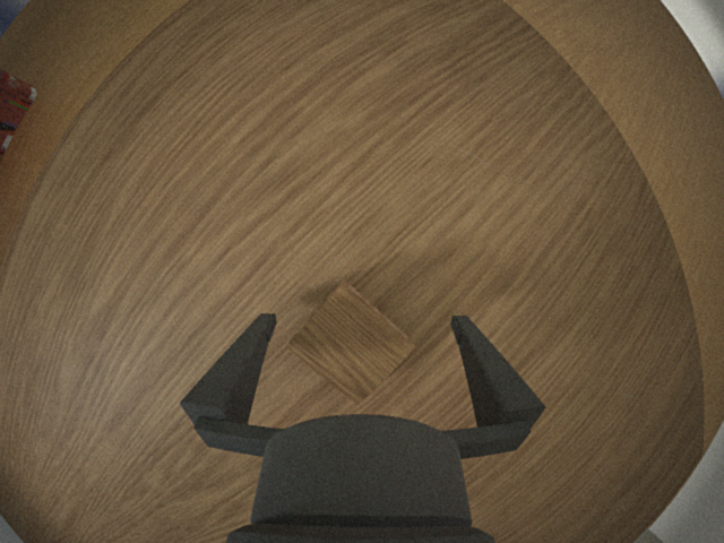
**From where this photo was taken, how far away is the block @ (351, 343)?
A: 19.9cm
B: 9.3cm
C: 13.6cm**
C

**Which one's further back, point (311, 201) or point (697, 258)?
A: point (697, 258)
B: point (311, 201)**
A

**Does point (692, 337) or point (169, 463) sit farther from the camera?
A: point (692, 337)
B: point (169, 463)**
A

